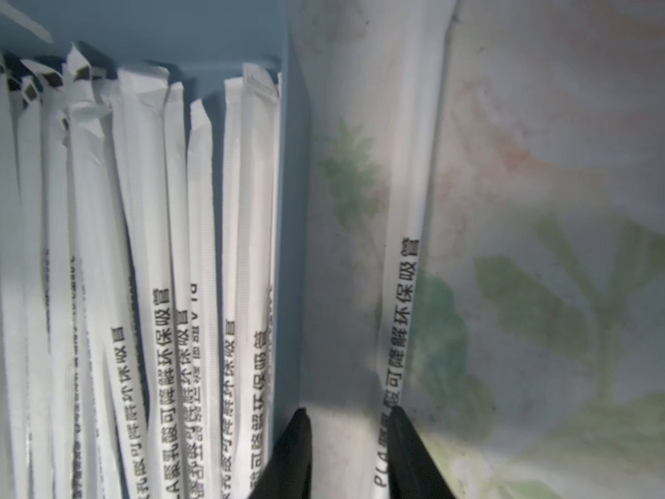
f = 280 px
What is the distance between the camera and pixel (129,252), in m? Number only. 0.119
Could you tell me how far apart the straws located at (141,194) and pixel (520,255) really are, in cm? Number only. 14.2
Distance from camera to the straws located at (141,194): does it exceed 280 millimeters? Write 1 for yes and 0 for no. 0
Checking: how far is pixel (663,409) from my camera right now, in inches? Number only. 3.5
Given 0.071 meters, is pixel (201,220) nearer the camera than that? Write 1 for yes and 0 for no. 0
